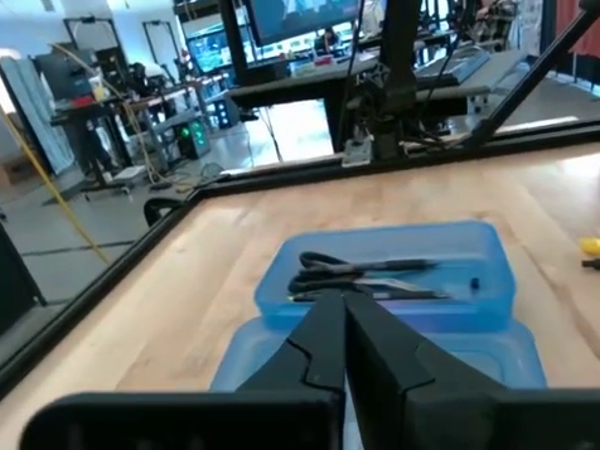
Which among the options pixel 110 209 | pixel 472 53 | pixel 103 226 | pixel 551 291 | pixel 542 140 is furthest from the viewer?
pixel 110 209

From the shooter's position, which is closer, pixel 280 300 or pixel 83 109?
pixel 280 300

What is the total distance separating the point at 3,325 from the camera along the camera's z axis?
219.3 centimetres

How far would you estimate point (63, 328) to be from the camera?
454 mm

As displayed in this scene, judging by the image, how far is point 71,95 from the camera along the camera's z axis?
4200 mm

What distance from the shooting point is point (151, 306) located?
0.470 m

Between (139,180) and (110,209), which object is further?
(139,180)

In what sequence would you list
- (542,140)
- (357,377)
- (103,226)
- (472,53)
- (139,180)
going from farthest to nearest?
1. (139,180)
2. (103,226)
3. (472,53)
4. (542,140)
5. (357,377)

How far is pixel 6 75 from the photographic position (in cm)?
419.7

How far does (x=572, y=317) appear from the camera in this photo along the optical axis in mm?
317

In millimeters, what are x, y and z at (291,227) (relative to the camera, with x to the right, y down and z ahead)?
(-12, 4, 591)

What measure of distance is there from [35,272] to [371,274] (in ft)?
10.316

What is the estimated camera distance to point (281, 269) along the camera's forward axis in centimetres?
42.6

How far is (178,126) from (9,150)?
6.762ft

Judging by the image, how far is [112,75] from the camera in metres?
4.232

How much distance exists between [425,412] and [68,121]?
4.661 m

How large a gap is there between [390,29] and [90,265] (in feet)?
9.015

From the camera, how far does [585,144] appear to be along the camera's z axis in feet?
2.121

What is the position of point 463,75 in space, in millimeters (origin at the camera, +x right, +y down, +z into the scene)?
(396, -363, 990)

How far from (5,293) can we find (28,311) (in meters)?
0.191

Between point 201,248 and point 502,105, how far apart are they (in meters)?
0.539

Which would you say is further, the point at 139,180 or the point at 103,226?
the point at 139,180

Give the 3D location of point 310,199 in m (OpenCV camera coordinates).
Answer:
(0.018, -0.042, 0.681)
